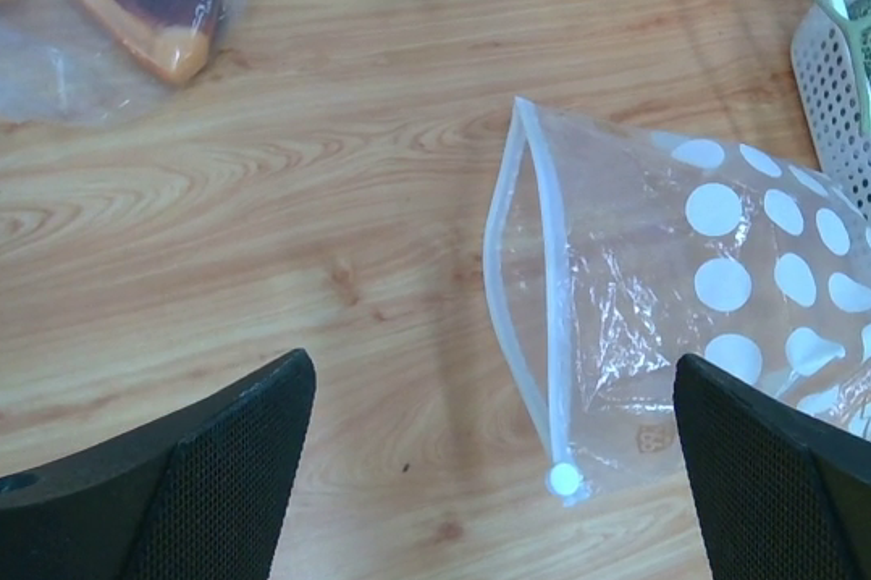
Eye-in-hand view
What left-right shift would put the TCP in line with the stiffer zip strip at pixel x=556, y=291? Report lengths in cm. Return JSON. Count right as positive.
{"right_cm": 3.0}
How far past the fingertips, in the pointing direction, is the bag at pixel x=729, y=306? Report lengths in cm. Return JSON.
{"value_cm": 12.1}
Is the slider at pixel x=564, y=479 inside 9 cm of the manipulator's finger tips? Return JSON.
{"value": false}
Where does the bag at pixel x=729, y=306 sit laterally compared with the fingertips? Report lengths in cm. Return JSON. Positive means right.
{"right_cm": 12.1}
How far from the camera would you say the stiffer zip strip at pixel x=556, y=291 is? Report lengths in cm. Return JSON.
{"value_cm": 31.9}
